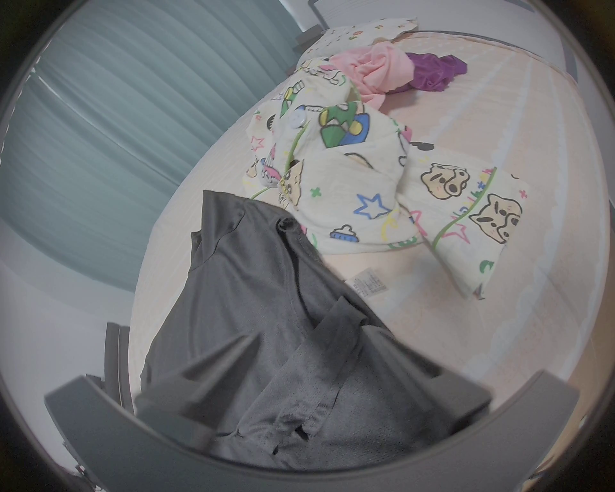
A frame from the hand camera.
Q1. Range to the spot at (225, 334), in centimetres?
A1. The spot at (225, 334) sits about 16.7 cm away.

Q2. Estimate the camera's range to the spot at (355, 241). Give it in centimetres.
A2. About 11.1 cm from the camera.

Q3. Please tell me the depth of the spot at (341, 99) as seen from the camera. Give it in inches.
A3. The camera is 5.2 in from the spot at (341, 99).

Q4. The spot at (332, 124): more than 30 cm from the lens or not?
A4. no

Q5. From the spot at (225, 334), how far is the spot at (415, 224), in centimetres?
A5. They're about 21.8 cm apart.

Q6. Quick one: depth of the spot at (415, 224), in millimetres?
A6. That's 107 mm.

